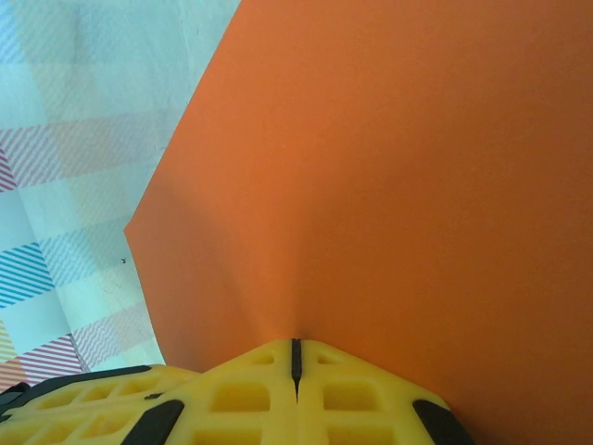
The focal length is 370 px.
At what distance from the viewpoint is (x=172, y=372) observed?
0.12 m

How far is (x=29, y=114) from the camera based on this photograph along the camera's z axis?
0.27 metres

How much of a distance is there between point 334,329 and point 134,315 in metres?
0.18

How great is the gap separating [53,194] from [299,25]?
1.026 ft

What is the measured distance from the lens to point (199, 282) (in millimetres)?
129

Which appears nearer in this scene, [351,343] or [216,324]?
[351,343]

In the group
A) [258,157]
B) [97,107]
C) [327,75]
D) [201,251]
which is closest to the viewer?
[327,75]

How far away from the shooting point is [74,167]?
21.7cm

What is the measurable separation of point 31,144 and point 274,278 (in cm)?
31.5

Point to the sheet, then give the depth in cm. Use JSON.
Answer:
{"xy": [417, 185], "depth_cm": 5.6}

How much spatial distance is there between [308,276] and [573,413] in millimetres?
50

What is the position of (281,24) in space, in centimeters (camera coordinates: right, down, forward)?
(-0.2, -3.6, 6.5)

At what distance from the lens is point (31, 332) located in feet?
1.86

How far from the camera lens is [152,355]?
0.22 metres

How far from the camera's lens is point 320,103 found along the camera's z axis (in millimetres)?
64

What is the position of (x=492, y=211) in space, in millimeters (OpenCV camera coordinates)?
(27, -2, 49)

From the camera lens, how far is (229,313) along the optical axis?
11.9 centimetres

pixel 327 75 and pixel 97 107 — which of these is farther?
pixel 97 107
